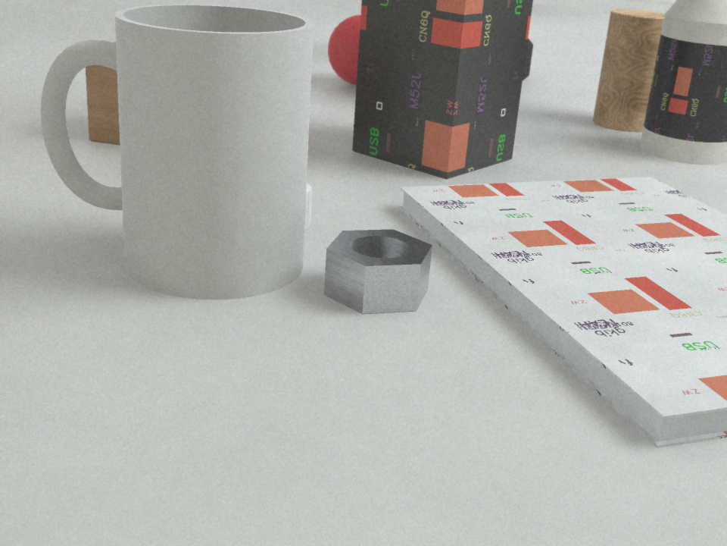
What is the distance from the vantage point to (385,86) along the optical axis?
21.30 inches

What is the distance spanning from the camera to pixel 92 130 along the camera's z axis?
55.1 cm

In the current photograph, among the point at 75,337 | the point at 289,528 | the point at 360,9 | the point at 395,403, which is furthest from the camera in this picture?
the point at 360,9

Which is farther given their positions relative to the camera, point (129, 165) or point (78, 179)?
point (78, 179)

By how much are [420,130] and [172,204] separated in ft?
0.73

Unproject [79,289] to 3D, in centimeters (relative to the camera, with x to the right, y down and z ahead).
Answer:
(-11.2, 0.6, 36.0)

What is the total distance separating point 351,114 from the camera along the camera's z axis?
0.66 metres

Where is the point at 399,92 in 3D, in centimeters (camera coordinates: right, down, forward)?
(2.1, -10.5, 53.6)

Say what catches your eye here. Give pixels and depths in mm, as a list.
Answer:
- nut (377, 275): 351 mm

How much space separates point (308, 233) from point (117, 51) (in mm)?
129

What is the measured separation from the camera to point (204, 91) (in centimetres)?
32.7

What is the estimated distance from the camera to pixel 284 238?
366mm

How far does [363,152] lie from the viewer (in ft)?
1.86

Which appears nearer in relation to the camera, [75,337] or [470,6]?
[75,337]

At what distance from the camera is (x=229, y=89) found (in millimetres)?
328

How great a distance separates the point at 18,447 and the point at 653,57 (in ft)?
1.76

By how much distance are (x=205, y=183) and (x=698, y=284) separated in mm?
204

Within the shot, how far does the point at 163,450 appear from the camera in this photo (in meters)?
0.26
